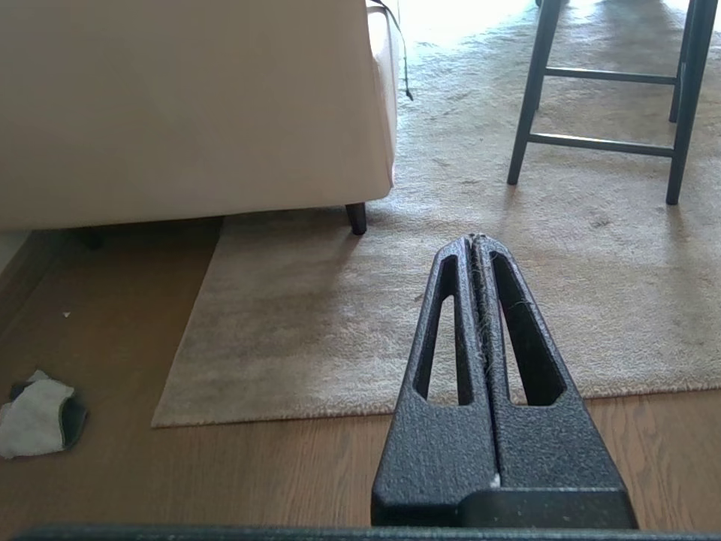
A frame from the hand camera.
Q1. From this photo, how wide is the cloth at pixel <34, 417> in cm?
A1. 14.4

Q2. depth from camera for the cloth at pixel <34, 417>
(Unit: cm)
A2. 81.6

